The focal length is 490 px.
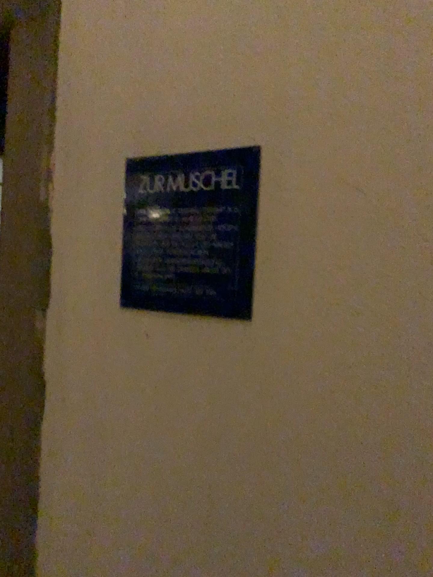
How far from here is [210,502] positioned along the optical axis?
32.0 inches

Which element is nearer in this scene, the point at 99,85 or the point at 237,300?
the point at 237,300

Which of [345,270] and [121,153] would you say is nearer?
[345,270]

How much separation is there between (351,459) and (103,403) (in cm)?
48

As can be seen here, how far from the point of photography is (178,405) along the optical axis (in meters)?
0.85

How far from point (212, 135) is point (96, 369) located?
0.49 metres

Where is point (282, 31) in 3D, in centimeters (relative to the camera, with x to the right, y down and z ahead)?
(10, -39, 76)

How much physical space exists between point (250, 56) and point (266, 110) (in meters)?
0.10

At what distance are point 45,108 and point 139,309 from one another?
20.4 inches

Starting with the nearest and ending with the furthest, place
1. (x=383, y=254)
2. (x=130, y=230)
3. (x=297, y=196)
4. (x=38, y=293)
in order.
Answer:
(x=383, y=254) < (x=297, y=196) < (x=130, y=230) < (x=38, y=293)

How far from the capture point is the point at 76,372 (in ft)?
3.19

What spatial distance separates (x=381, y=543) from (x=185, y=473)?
1.07ft

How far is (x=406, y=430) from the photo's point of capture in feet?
2.14

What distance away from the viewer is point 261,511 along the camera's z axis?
0.76m

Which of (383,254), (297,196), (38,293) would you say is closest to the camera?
(383,254)

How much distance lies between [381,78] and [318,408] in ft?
1.57

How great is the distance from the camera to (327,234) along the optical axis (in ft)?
2.35

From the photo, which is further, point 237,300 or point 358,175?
point 237,300

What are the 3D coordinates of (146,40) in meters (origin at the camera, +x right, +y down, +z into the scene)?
(-0.13, -0.44, 0.89)

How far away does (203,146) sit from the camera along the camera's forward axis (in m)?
0.82

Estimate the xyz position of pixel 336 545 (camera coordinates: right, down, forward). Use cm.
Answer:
(17, 38, 70)

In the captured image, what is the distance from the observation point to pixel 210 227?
81 centimetres

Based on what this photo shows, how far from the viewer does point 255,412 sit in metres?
0.77
